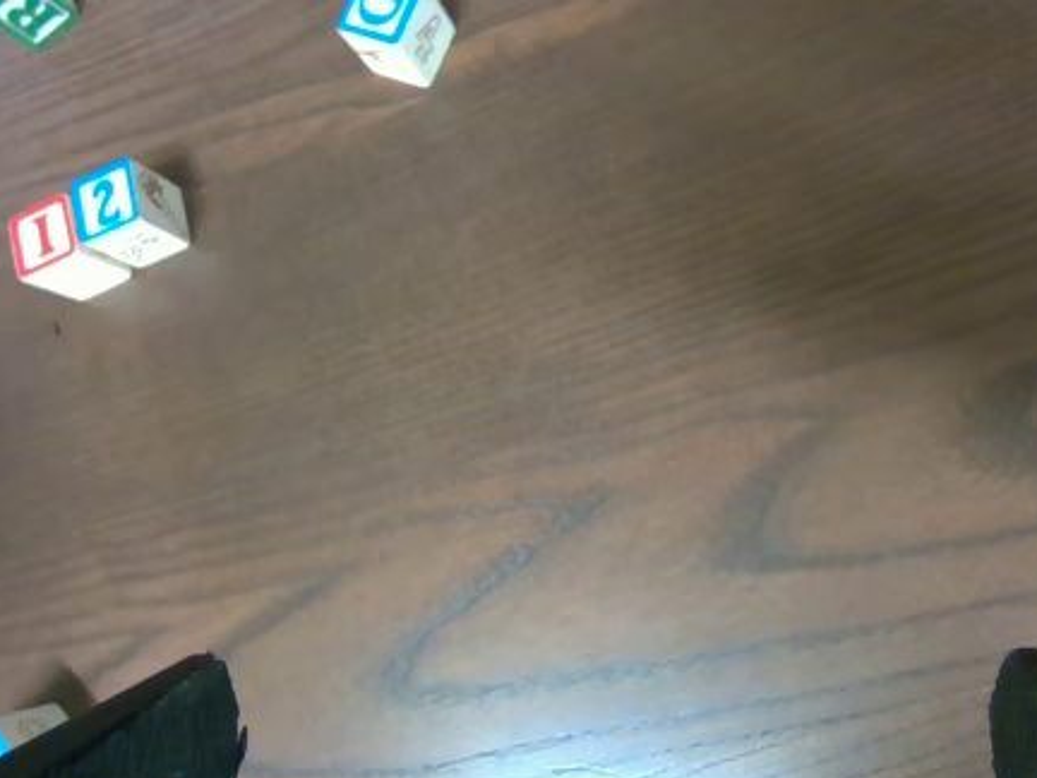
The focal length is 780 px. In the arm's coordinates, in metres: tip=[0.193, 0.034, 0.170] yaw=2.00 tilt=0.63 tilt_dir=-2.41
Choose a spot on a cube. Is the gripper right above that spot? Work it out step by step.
Cube: at (133, 219)
Going straight down, the gripper lands at: (717, 615)
Offset right in the picture ≈ -0.226 m
Offset up in the picture ≈ 0.151 m
Picture right, in the arm's axes = (cos(yaw), sin(yaw)) = (cos(2.00), sin(2.00)) = (-0.416, 0.909)
Picture up, in the arm's axes = (-sin(yaw), cos(yaw)) = (-0.909, -0.416)
Move = offset right × picture right + offset up × picture up = -0.226 × (-0.416, 0.909) + 0.151 × (-0.909, -0.416) = (-0.043, -0.268) m
Target = tip + move = (0.193, 0.034) + (-0.043, -0.268) = (0.150, -0.234) m
Distance to move = √((-0.043)² + (-0.268)²) = 0.271 m
Lined up (within 0.02 m)? 0.271 ≥ 0.02, so no
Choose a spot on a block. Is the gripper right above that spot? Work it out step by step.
Block: at (63, 267)
Going straight down, the gripper lands at: (717, 615)
Offset right in the picture ≈ -0.262 m
Offset up in the picture ≈ 0.135 m
Picture right, in the arm's axes = (cos(yaw), sin(yaw)) = (cos(2.00), sin(2.00)) = (-0.416, 0.909)
Picture up, in the arm's axes = (-sin(yaw), cos(yaw)) = (-0.909, -0.416)
Move = offset right × picture right + offset up × picture up = -0.262 × (-0.416, 0.909) + 0.135 × (-0.909, -0.416) = (-0.014, -0.294) m
Target = tip + move = (0.193, 0.034) + (-0.014, -0.294) = (0.179, -0.260) m
Distance to move = √((-0.014)² + (-0.294)²) = 0.294 m
Lined up (within 0.02 m)? 0.294 ≥ 0.02, so no
